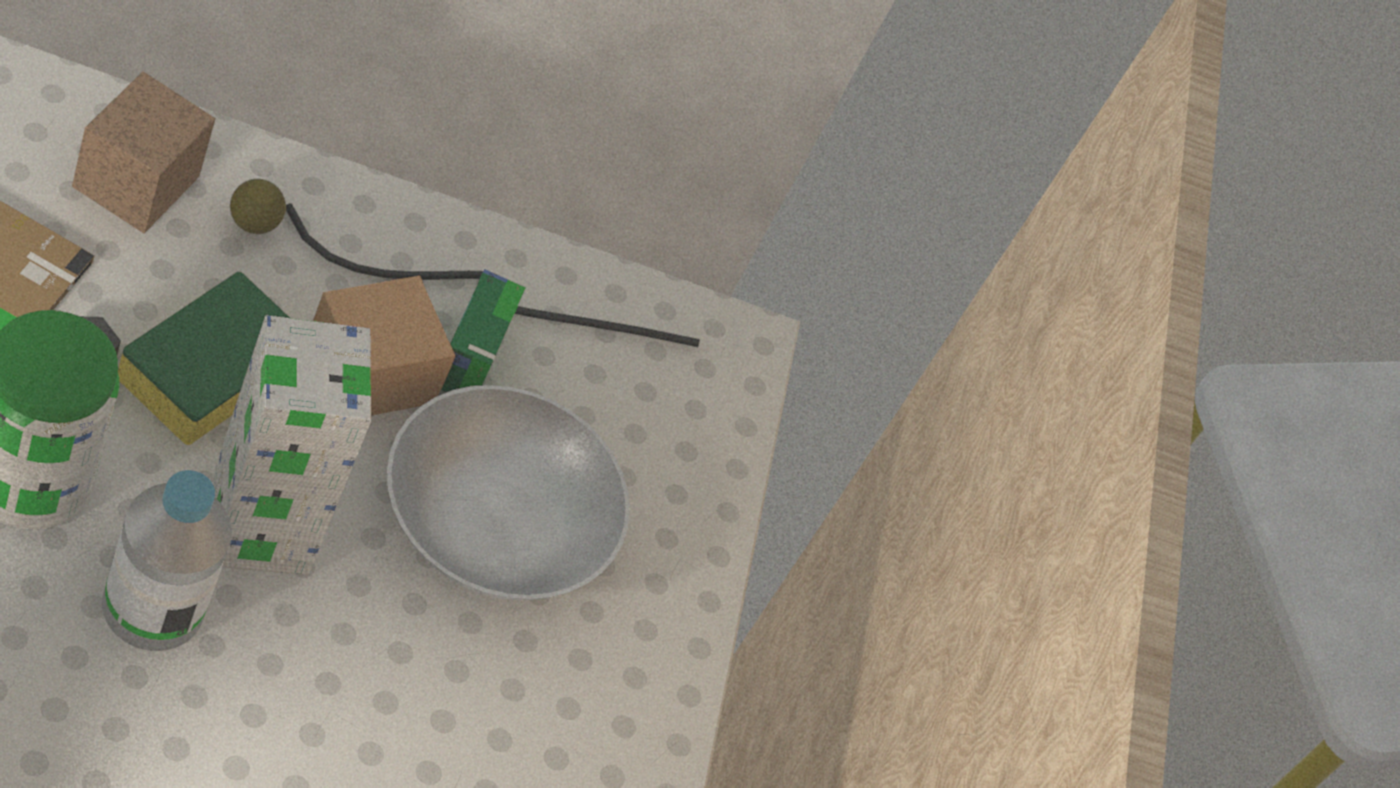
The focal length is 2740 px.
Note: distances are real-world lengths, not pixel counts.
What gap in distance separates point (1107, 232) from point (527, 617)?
1.535 feet

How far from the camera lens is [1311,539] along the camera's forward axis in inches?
103.65

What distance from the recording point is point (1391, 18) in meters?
3.864

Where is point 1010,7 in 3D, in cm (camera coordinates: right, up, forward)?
(41.1, 51.1, 362.2)

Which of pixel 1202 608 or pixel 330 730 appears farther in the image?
pixel 1202 608

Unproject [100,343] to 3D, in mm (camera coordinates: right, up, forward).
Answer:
(-373, 31, 1704)

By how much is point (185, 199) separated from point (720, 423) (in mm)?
418

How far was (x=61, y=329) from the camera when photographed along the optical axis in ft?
5.578

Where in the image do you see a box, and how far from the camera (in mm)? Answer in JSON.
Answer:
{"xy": [293, 441], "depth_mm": 1686}

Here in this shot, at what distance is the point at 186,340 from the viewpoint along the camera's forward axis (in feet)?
6.076

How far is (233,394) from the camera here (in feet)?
6.041

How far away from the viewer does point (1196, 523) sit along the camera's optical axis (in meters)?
3.217

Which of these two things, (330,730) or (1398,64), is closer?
(330,730)

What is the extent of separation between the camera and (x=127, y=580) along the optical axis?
170.2cm

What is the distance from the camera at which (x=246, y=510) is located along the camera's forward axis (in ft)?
5.733

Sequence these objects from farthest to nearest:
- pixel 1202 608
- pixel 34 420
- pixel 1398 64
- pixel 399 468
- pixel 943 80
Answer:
pixel 1398 64 → pixel 943 80 → pixel 1202 608 → pixel 399 468 → pixel 34 420

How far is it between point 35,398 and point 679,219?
0.915 metres

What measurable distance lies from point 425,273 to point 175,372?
0.745 feet
